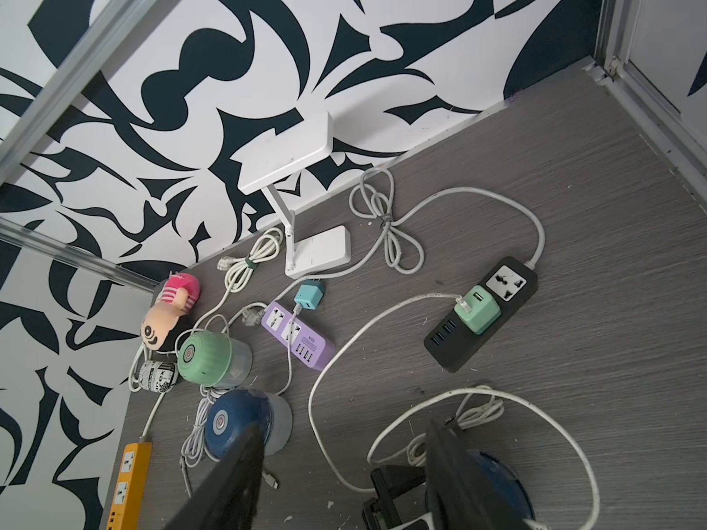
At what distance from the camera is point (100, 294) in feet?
2.673

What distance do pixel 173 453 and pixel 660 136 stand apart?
37.58 inches

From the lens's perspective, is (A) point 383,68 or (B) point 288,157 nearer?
(B) point 288,157

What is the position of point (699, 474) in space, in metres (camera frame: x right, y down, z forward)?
(0.308, 0.174, 0.267)

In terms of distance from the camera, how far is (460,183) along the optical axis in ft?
1.673

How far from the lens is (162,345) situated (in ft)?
2.164

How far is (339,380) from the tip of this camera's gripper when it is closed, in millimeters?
405

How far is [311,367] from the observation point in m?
0.478

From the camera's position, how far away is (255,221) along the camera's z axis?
75.4 centimetres

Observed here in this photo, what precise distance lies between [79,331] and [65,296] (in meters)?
0.090

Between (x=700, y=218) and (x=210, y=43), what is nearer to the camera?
(x=700, y=218)

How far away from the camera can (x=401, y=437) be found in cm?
40.0

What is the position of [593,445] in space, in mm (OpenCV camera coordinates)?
(247, 173, 307)

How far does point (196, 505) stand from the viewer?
6.4 centimetres

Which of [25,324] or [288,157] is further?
[25,324]

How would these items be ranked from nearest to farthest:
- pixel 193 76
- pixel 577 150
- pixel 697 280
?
pixel 697 280, pixel 577 150, pixel 193 76

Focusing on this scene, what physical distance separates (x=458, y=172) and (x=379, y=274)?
8.51 inches

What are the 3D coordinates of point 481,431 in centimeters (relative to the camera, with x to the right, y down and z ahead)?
(15.5, 18.7, 35.9)

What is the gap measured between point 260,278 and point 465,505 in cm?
66.4

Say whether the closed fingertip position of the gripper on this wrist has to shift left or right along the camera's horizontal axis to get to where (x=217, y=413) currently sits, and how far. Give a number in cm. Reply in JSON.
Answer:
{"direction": "left", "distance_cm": 19.5}

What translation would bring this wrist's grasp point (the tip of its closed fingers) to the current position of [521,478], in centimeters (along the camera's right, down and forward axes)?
(18.4, 16.6, 22.9)

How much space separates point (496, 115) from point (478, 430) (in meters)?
0.478

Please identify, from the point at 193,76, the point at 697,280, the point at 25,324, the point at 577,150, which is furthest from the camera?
the point at 25,324

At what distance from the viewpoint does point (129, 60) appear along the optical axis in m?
0.448

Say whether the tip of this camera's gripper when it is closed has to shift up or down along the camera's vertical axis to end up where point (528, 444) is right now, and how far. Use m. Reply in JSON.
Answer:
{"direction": "down", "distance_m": 0.135}

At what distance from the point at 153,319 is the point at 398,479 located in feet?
2.017

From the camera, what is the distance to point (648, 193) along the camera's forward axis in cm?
36.9
